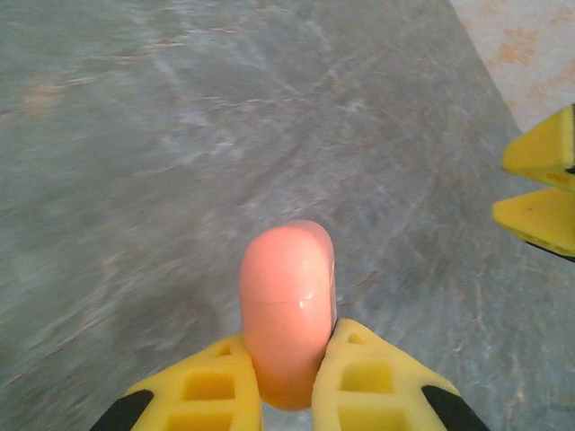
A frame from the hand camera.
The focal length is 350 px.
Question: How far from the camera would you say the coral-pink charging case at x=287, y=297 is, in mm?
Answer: 72

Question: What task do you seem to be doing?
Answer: picking up or holding a small item

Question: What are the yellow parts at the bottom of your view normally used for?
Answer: gripping objects

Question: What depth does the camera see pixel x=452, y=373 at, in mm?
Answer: 231

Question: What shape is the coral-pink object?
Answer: rounded, like a pill

